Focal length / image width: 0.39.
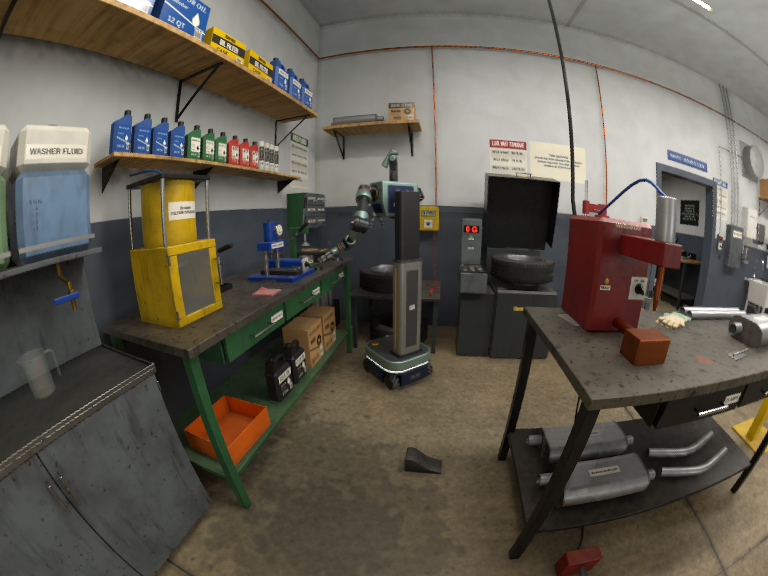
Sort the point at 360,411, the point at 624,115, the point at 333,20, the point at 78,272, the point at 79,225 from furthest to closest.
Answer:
the point at 333,20, the point at 624,115, the point at 360,411, the point at 78,272, the point at 79,225

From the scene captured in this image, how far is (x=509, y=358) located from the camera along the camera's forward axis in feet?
8.48

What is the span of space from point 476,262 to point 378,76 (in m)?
2.39

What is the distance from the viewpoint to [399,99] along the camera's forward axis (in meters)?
2.90

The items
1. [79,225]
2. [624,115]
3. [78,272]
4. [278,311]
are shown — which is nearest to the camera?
[79,225]

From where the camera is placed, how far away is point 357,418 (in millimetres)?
1851

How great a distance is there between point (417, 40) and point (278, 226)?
2.87 meters

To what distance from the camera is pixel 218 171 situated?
162.0 cm

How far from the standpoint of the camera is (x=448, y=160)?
2.98 m

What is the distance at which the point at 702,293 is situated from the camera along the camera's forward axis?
2.60 metres

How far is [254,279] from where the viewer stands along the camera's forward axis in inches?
69.42

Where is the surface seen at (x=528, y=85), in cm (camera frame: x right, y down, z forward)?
(162.5, -227.7, 256.5)

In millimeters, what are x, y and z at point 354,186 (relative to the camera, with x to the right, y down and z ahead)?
(-333, -1146, 3248)

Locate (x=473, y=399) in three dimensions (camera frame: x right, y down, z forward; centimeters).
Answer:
(65.3, 81.3, 202.1)

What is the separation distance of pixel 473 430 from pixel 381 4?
425.9cm

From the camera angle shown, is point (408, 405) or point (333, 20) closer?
point (408, 405)

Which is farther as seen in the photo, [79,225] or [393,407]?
[393,407]

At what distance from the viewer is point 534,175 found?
283.2 centimetres

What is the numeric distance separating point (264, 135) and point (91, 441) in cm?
244.9

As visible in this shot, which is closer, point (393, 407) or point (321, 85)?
point (393, 407)

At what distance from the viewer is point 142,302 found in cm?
99.6

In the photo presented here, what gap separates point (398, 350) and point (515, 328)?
111.9 cm

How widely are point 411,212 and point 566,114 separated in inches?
96.09
